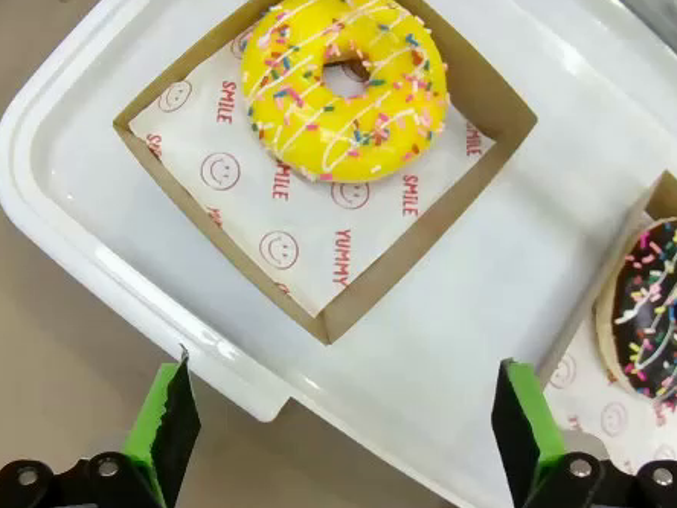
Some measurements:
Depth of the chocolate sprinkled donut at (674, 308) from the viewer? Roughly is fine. It's about 232 mm away.
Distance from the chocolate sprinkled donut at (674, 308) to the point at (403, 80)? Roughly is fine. Around 169 mm.
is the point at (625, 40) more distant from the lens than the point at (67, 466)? Yes
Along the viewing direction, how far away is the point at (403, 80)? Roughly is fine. 228 mm from the camera.
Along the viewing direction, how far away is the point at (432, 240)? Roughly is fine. Estimated at 233 mm.
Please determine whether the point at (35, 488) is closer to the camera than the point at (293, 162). Yes
